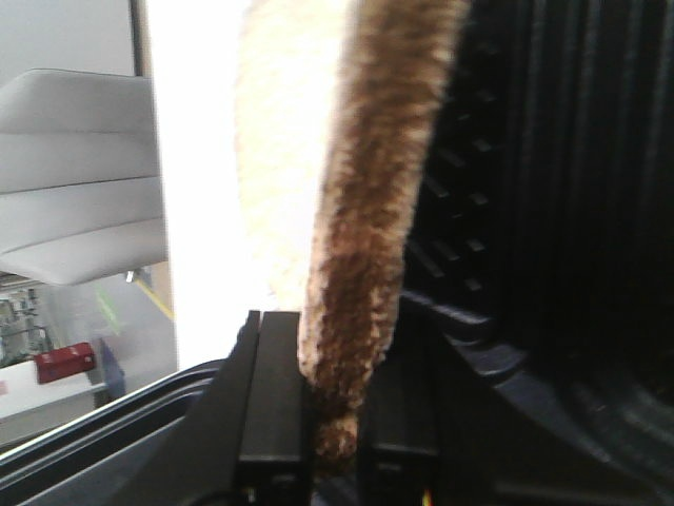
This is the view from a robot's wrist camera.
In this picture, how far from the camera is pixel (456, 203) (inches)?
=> Roughly 5.5 in
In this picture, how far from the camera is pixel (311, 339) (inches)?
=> Roughly 3.5 in
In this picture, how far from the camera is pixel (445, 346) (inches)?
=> Roughly 3.9 in
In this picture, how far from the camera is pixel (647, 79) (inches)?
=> Roughly 3.9 in
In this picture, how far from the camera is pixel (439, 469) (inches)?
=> Roughly 3.1 in
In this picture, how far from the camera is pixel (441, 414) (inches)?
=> Roughly 3.3 in
